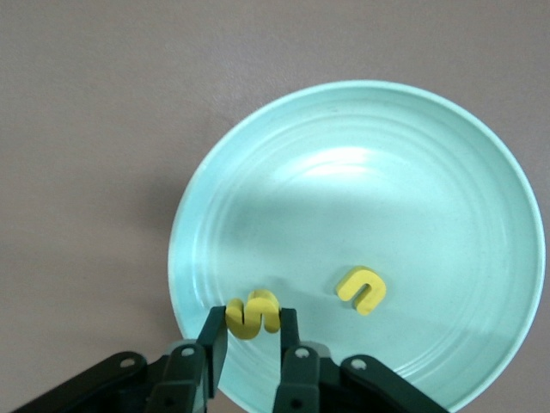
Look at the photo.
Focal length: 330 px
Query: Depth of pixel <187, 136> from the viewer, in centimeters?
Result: 19.2
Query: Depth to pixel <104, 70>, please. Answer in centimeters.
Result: 18.8
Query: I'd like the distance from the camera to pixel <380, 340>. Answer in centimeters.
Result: 20.1
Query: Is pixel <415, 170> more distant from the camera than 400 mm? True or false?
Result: False
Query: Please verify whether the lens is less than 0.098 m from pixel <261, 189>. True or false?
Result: False
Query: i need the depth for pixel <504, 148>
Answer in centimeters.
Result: 16.3
